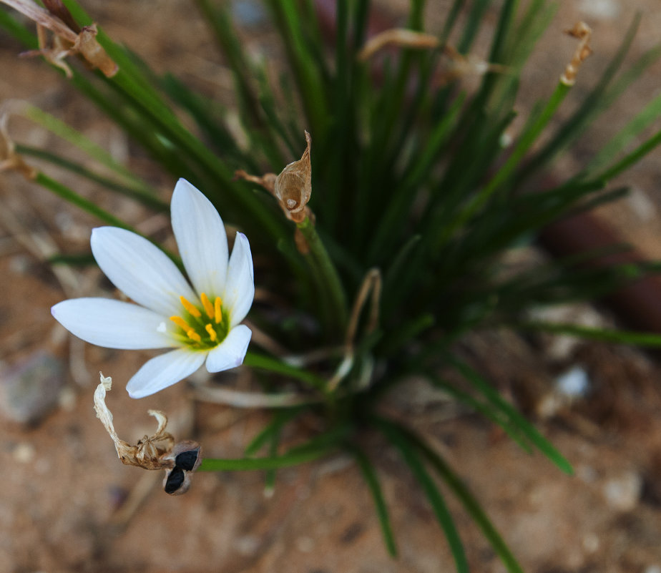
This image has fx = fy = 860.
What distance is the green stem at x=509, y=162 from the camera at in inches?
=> 9.4
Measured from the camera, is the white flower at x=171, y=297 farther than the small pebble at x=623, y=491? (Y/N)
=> N
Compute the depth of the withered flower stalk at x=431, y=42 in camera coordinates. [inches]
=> 10.1
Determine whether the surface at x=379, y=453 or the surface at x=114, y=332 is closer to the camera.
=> surface at x=114, y=332
